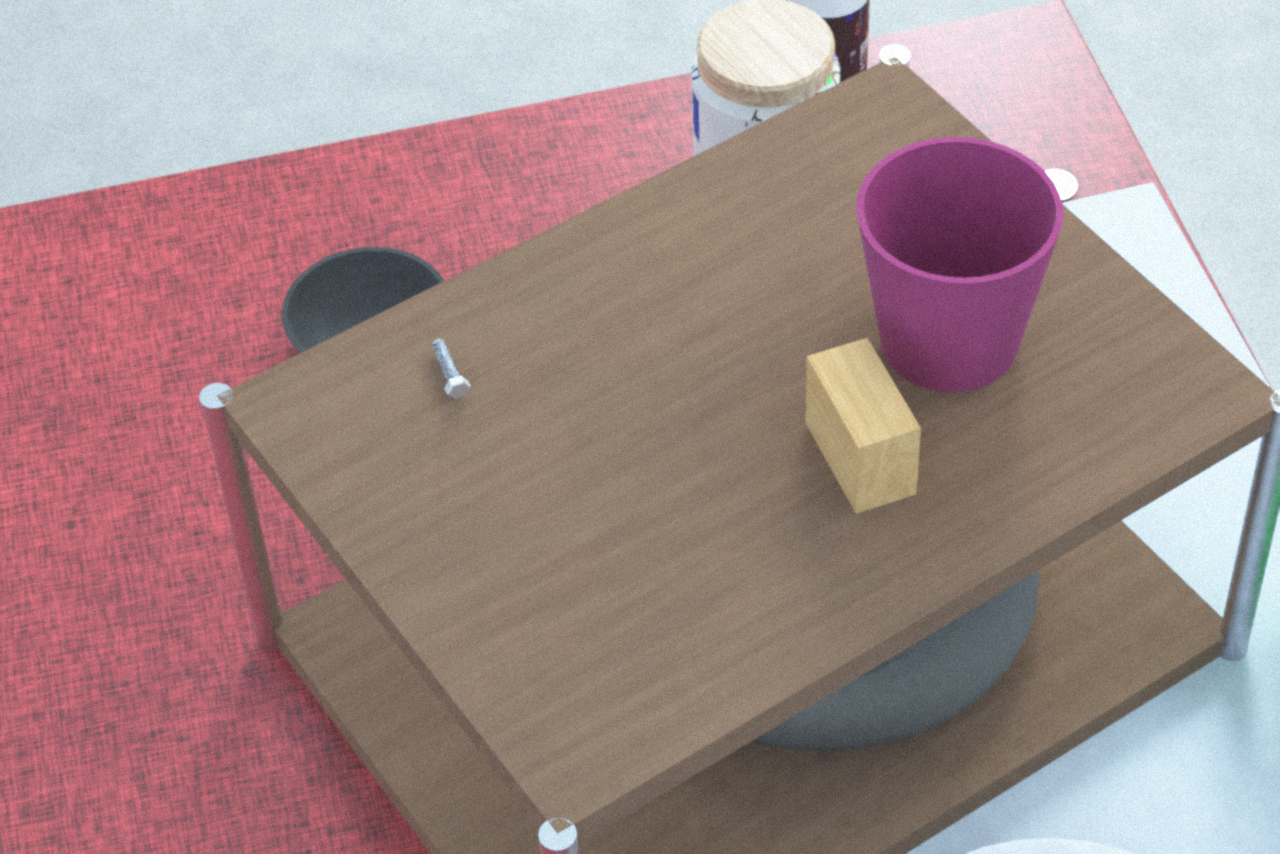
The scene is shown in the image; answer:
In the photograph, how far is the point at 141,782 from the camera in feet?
4.198

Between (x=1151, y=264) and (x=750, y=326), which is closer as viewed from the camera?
(x=750, y=326)

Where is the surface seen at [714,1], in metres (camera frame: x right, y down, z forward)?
(0.075, -0.427, 2.750)

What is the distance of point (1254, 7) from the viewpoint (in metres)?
2.717

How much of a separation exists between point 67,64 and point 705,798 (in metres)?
1.678

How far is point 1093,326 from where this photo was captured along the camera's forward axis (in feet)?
3.944

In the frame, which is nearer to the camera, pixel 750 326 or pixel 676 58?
pixel 750 326

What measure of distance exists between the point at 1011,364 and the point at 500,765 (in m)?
0.293

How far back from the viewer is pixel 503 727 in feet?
3.527

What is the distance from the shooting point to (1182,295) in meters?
1.457

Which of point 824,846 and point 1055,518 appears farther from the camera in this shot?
point 824,846

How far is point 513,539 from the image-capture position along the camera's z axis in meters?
1.136

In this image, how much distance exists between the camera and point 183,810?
1.269m

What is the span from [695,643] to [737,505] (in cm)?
7.3

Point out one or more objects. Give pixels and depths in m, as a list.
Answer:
- bolt [450, 371]: 1.188 m
- block [862, 425]: 1.114 m

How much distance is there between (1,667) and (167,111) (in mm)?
1419

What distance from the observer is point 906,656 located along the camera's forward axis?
128.6 centimetres

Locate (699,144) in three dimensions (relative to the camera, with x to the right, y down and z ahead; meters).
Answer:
(0.031, -0.149, 1.449)
